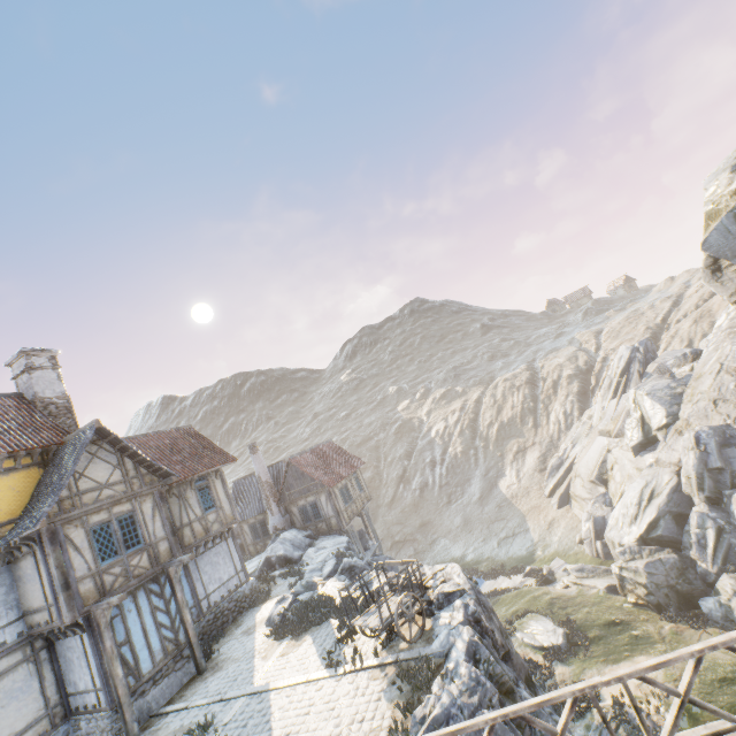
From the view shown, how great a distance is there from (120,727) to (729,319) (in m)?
37.2

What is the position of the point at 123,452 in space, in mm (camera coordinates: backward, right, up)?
(-14641, -9722, -3363)

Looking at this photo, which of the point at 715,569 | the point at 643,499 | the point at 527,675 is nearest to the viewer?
the point at 527,675

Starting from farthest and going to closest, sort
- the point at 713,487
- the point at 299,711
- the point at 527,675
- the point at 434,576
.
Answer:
the point at 713,487 > the point at 434,576 > the point at 527,675 > the point at 299,711

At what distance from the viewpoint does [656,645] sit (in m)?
16.5

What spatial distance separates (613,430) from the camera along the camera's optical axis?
31625 mm

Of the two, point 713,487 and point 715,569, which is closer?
point 715,569

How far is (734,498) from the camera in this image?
18.6 metres

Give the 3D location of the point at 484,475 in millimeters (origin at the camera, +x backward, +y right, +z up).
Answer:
(-46031, 14601, -13450)

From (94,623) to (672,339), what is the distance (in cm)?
5203

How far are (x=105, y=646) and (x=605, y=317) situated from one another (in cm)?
7885

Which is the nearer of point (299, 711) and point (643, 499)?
point (299, 711)

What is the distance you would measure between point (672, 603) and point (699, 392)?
41.3 ft

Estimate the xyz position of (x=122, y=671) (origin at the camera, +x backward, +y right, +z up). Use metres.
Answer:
(-11.52, -7.69, -9.49)

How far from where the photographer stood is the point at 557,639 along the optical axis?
1850cm

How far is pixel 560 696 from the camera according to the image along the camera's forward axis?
5238 mm

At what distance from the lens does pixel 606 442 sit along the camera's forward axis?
31.6 m

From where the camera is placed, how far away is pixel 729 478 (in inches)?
761

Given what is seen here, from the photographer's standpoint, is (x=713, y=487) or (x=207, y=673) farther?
(x=713, y=487)

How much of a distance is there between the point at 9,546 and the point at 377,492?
45735 mm

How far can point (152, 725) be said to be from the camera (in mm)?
11531

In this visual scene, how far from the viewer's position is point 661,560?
19141 millimetres

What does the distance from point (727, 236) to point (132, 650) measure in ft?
110
